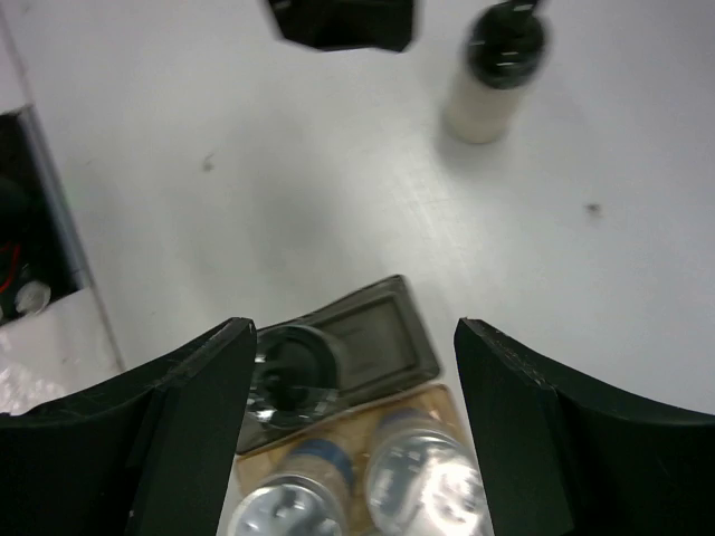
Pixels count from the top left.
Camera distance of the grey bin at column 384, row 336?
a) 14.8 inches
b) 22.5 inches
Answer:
a)
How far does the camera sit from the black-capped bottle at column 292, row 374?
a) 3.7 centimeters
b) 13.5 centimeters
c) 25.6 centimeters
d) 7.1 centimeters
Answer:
c)
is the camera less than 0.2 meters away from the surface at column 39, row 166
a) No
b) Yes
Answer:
a)
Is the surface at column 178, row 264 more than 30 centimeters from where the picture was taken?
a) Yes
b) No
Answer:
a)
